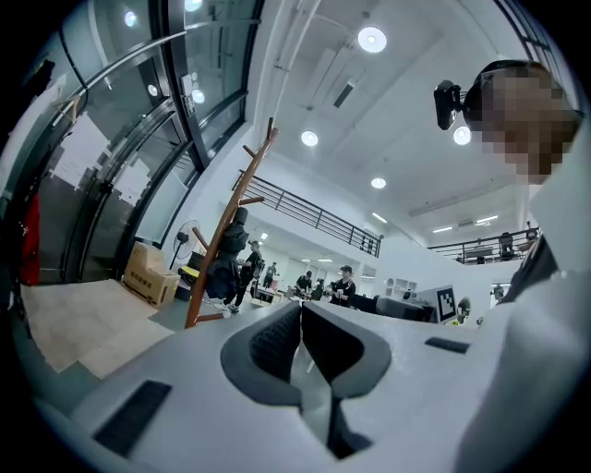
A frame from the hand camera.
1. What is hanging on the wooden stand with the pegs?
Dark items that look like a jacket or bag are hanging on it.
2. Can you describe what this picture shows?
A fisheye view past a dark two-jawed gripper shows a wooden coat stand, a cardboard box, several people in the background and a person with a blurred face wearing a head-mounted device.
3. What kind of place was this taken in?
It is a bright, high-ceilinged indoor workspace with white walls and a railed upper level.
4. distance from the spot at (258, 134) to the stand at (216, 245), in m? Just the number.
4.63
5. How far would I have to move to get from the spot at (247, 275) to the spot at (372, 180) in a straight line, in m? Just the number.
4.81
